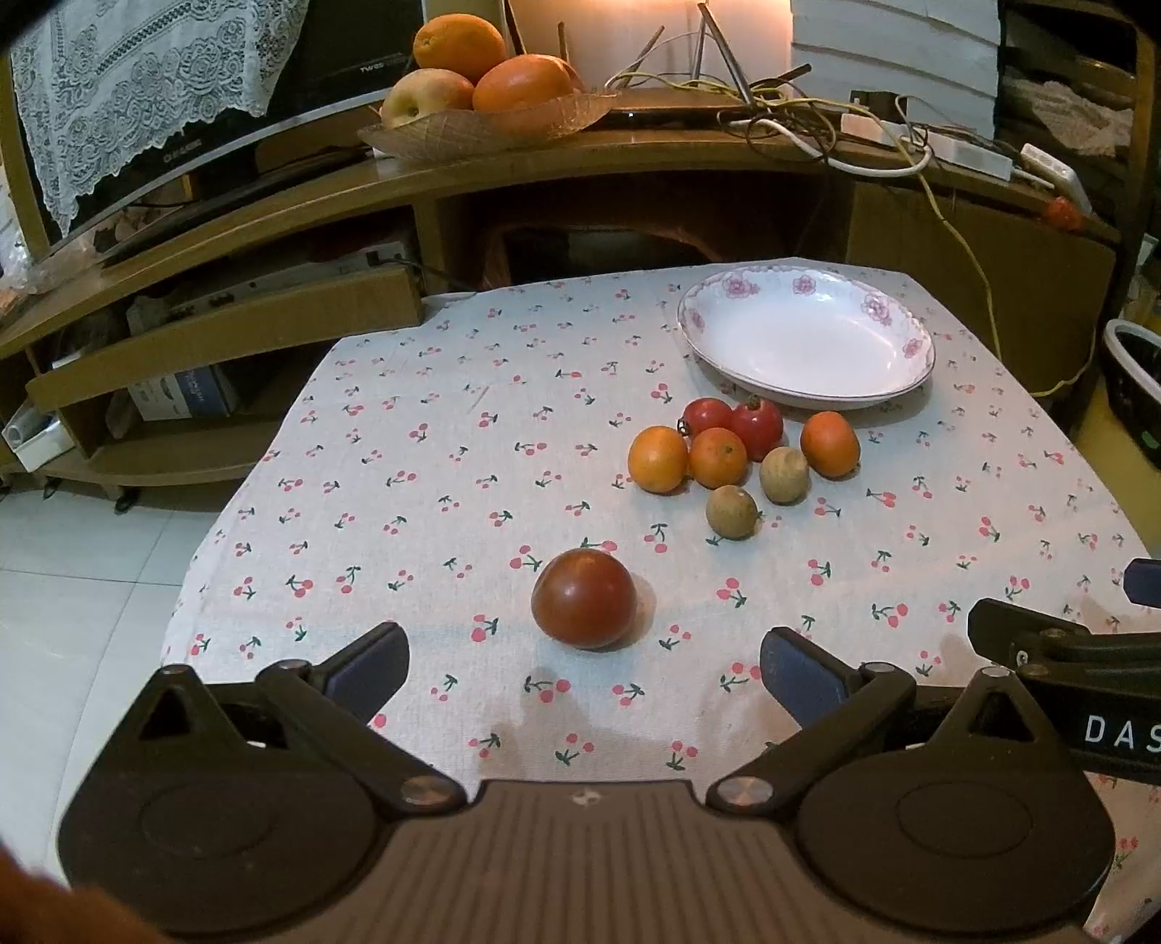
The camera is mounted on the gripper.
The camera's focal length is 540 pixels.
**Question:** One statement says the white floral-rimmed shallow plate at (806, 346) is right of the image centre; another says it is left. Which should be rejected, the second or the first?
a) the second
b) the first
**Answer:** a

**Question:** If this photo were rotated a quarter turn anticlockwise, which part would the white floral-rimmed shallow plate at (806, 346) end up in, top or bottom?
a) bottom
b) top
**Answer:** b

